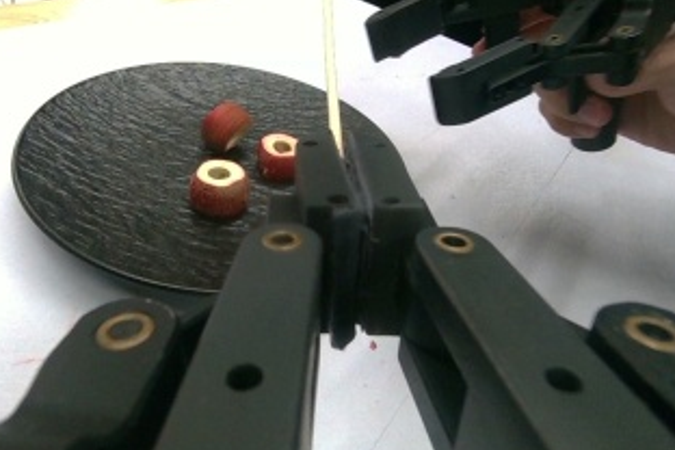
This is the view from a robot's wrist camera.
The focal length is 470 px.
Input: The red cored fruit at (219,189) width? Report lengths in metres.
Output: 0.028m
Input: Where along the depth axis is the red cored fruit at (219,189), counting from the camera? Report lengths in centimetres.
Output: 22.9cm
